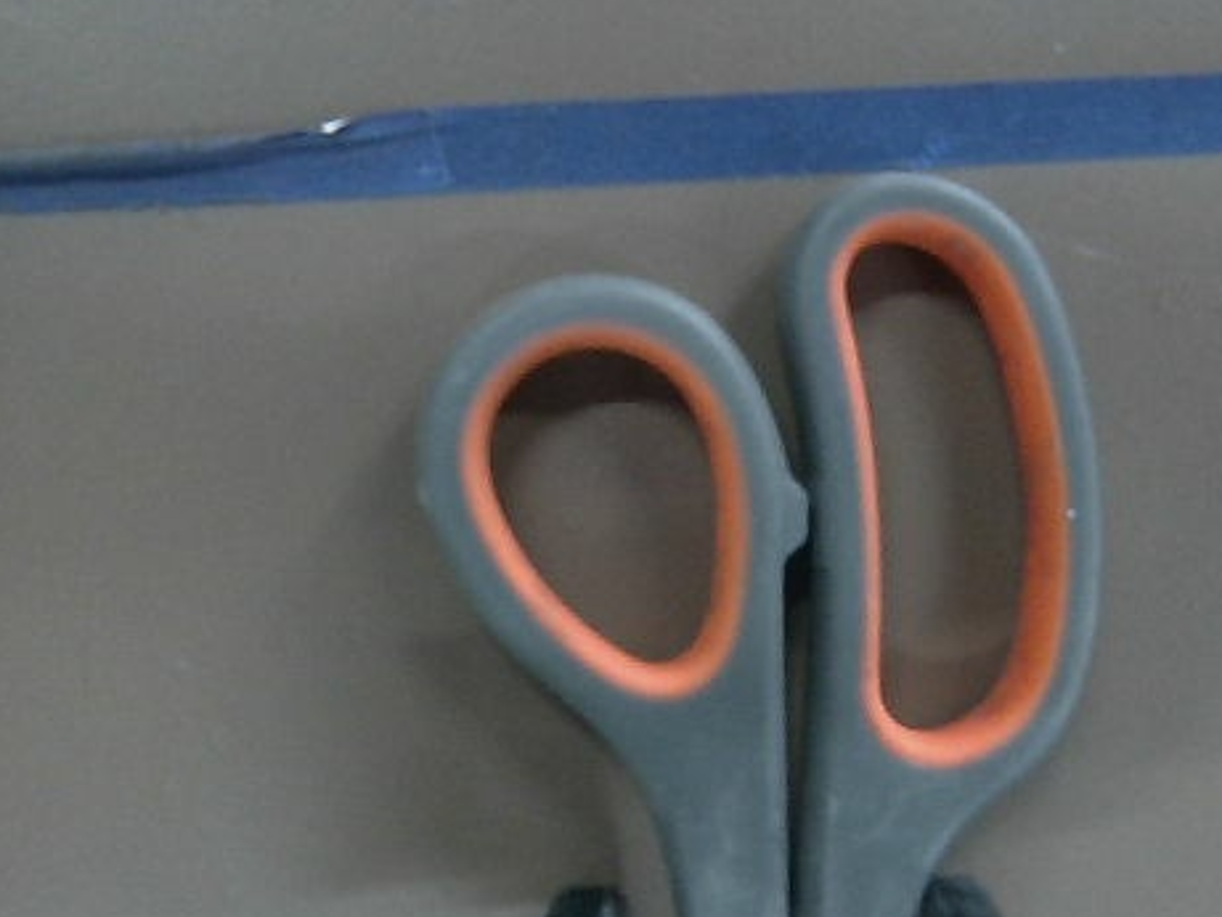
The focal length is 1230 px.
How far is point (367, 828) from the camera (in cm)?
14.7
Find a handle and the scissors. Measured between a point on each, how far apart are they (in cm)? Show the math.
Handle: at (894, 788), depth ≈ 14.4 cm
Scissors: at (793, 894), depth ≈ 14.6 cm
Gap in the image plane ≈ 1.7 cm
Depth gap = 14.6 − 14.4 = 0.2 cm
Straight-line distance = √(gap in the image plane² + depth gap²) = √(1.7² + 0.2²) = 1.7 cm
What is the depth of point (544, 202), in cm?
14.5
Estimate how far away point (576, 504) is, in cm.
14.8
